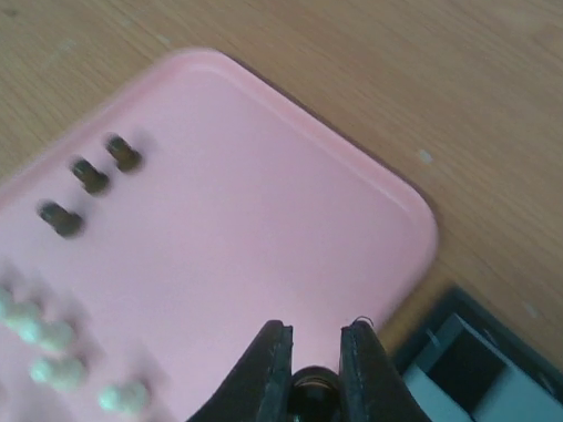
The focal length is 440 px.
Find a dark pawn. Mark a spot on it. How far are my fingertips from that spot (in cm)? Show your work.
Where the fingertips would meet: pixel (318, 346), depth ≈ 9.5 cm
Dark pawn: pixel (65, 222), depth ≈ 24.4 cm
Ahead = object depth − fingertip depth = 24.4 − 9.5 = 14.9 cm
Right of the fingertips ≈ -14.2 cm
Down from the fingertips ≈ -1.7 cm
Distance = √(ahead² + right² + down²) = √(14.9² + (-14.2)² + (-1.7)²) = 20.7 cm
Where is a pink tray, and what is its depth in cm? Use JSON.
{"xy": [255, 218], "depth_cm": 25.8}
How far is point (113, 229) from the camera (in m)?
0.257
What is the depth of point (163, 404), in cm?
21.5
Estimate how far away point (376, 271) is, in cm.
24.0
